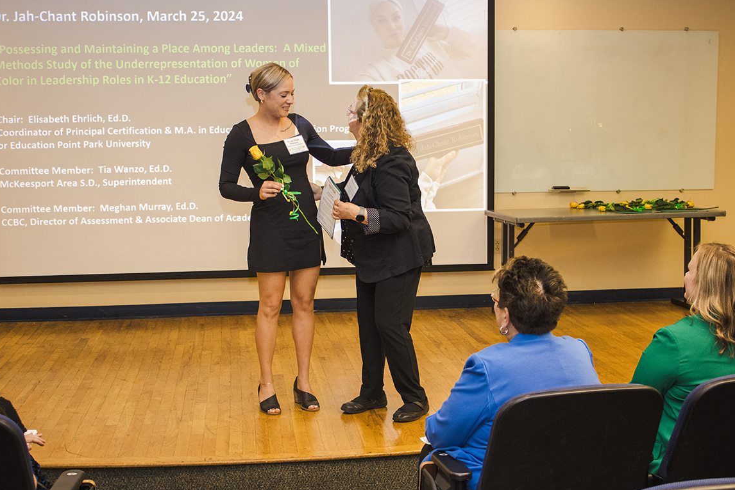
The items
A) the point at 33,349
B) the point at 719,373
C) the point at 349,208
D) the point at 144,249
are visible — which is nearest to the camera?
the point at 719,373

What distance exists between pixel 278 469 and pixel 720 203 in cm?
478

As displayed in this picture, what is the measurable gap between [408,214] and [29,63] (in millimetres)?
3590

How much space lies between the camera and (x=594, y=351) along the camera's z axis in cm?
411

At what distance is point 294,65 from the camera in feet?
16.5

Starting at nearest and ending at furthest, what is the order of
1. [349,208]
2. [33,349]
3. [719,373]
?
[719,373] → [349,208] → [33,349]

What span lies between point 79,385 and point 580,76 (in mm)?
4374

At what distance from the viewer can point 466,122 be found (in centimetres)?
524

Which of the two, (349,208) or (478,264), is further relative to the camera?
(478,264)

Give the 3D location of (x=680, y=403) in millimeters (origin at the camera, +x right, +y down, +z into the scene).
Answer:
(831, 422, 1728)

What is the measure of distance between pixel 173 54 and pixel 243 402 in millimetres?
2915

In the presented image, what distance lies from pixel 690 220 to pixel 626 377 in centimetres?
250

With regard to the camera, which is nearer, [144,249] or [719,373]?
[719,373]

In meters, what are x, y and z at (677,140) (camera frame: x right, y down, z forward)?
(2.62, -0.88, 5.49)

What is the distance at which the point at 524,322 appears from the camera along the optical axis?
1598 mm

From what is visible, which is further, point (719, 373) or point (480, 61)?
point (480, 61)

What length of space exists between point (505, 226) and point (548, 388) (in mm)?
3682

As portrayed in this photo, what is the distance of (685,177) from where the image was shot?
5.54m

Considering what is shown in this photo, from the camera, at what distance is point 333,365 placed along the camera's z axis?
3.90 m

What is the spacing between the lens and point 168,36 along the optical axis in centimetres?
492

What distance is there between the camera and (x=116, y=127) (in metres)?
4.93

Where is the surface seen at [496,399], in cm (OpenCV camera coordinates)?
(30, 36, 152)

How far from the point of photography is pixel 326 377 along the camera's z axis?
12.1ft
